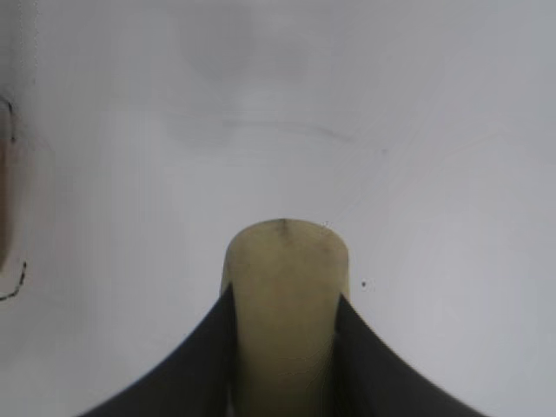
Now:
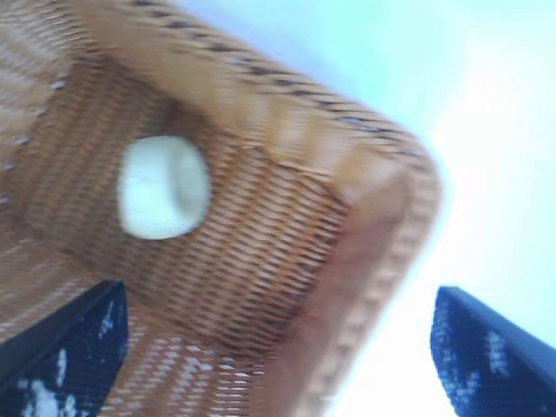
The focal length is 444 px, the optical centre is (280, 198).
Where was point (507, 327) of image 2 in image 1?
on the gripper
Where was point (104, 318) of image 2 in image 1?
on the gripper
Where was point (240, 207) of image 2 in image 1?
out of view
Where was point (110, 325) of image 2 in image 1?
on the gripper
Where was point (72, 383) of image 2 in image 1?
on the gripper
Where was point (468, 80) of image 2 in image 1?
out of view
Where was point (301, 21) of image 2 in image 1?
out of view
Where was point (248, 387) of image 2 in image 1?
out of view
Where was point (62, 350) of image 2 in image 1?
on the gripper
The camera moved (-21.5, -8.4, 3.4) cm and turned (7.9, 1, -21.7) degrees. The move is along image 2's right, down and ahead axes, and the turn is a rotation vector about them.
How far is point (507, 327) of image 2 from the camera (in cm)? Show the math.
Match in image 1: it moves with the camera, so can't triangulate
Depth ≈ 9.6 cm
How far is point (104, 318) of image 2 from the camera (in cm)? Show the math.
Match in image 1: it moves with the camera, so can't triangulate
Depth ≈ 10.5 cm
